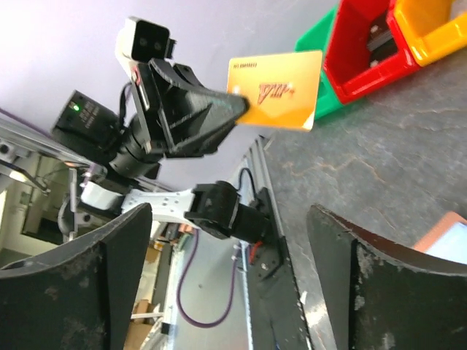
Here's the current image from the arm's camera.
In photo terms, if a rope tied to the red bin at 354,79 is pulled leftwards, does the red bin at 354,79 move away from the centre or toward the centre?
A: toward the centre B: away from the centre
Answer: A
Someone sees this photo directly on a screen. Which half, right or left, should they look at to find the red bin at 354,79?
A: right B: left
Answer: A
